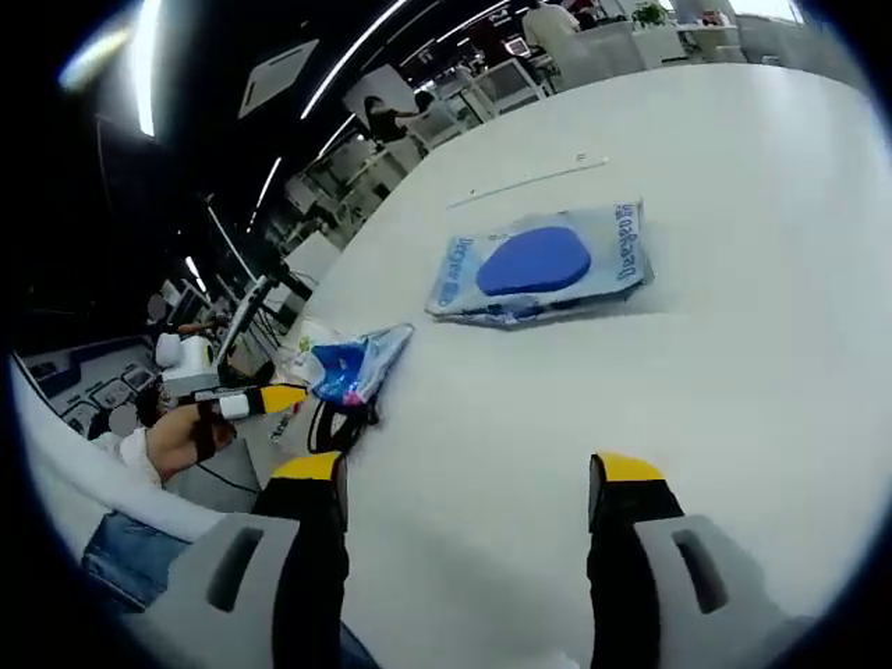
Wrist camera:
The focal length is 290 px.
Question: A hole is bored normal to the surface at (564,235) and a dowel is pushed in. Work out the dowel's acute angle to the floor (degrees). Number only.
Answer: 88

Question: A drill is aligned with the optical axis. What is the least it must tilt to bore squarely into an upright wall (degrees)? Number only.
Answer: 36

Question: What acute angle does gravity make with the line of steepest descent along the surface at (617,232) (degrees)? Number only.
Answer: 72

